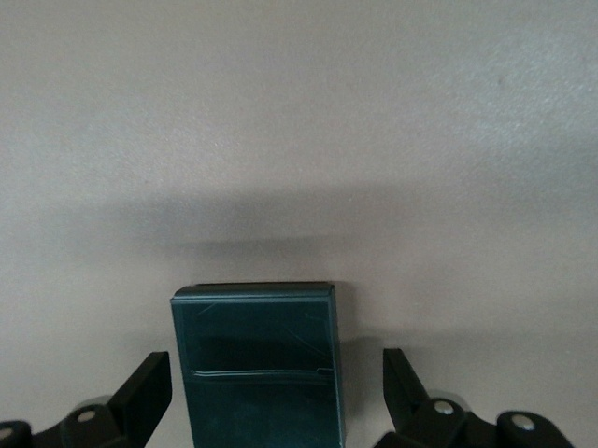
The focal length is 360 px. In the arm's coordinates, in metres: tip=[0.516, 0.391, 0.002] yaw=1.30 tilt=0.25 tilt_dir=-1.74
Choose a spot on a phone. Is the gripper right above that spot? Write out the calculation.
Phone: at (258, 364)
Spot straight below the gripper: (277, 356)
Gap right in the image ≈ -0.002 m
Gap up in the image ≈ 0.007 m (measured parallel to the ground, though from here the point appears below the landing spot)
Image right, in the arm's axes = (cos(yaw), sin(yaw)) = (cos(1.30), sin(1.30)) = (0.267, 0.964)
Image up, in the arm's axes = (-sin(yaw), cos(yaw)) = (-0.964, 0.267)
Move = gap right × image right + gap up × image up = -0.002 × (0.267, 0.964) + 0.007 × (-0.964, 0.267) = (-0.007, 0.000) m
Target = tip + move = (0.516, 0.391) + (-0.007, 0.000) = (0.509, 0.391) m
Length of the move = √((-0.007)² + 0.000²) = 0.007 m
Lined up (within 0.02 m)? 0.007 < 0.02, so yes
